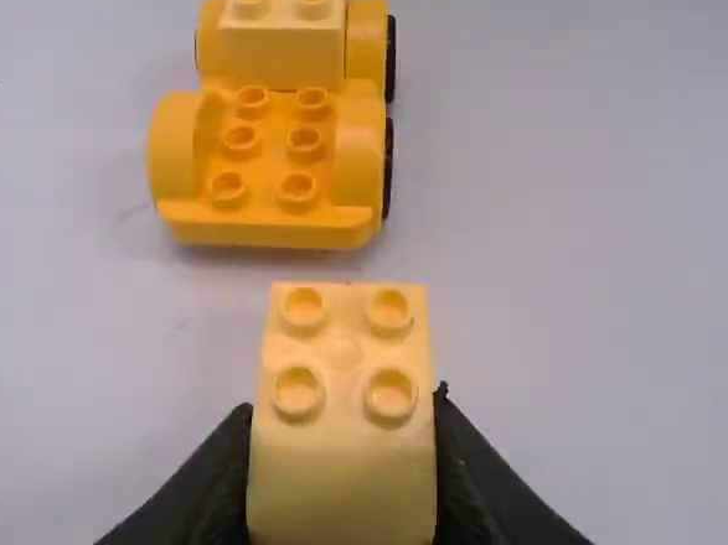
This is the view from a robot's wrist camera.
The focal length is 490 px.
> How far are the pincers' tips from the paler block at 284,37 (centimetres)?
9.7
